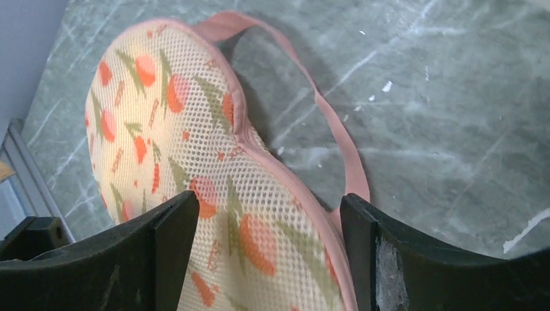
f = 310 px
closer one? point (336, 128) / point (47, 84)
point (336, 128)
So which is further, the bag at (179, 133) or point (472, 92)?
the bag at (179, 133)
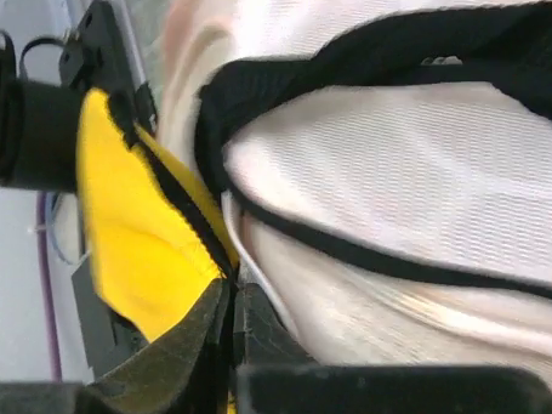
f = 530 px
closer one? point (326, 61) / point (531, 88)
point (531, 88)
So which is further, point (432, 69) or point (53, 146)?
point (53, 146)
